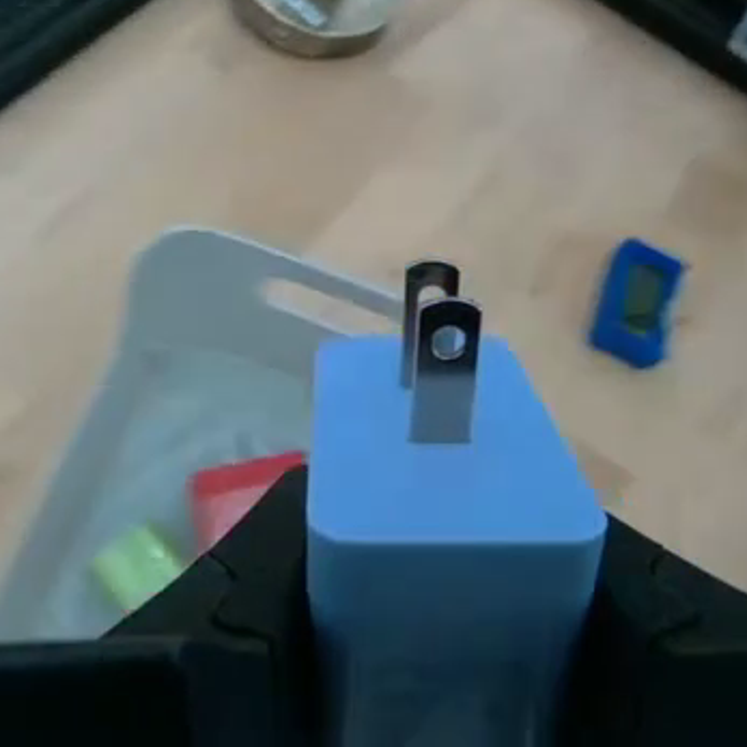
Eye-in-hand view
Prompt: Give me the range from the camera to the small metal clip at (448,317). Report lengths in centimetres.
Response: 7.5 cm

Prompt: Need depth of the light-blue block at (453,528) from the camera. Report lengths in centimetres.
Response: 6.4 cm

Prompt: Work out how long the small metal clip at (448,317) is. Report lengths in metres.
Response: 0.016 m

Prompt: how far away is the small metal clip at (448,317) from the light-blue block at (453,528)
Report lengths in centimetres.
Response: 2.3 cm

